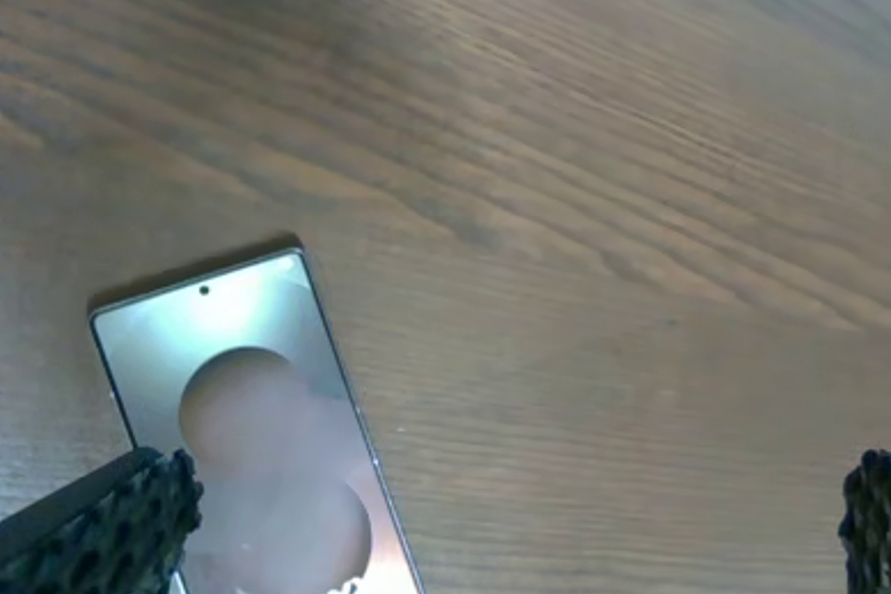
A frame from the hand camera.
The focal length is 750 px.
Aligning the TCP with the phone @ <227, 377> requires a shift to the left.
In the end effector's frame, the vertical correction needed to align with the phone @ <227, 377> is 0.095 m down.
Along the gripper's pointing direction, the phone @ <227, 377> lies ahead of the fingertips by 0.148 m.
